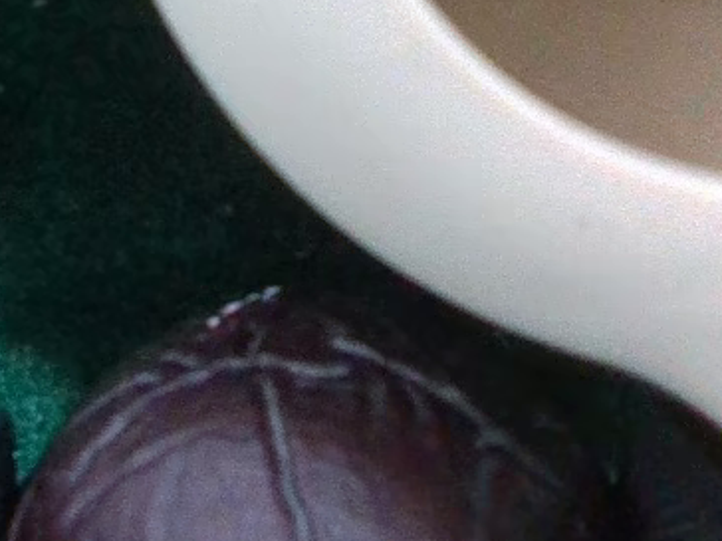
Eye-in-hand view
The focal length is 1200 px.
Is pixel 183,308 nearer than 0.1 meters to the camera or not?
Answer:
No.
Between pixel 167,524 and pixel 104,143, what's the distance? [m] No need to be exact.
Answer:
The real-world distance between pixel 167,524 and pixel 104,143 is approximately 0.06 meters.
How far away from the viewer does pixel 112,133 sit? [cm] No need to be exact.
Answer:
The z-distance from the camera to pixel 112,133 is 14 centimeters.
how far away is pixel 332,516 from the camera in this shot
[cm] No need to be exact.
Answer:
The distance between the lens and pixel 332,516 is 9 centimeters.
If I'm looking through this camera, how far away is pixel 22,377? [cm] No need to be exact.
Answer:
The camera sees pixel 22,377 at a depth of 16 centimeters.
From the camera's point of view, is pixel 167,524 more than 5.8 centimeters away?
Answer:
Yes.
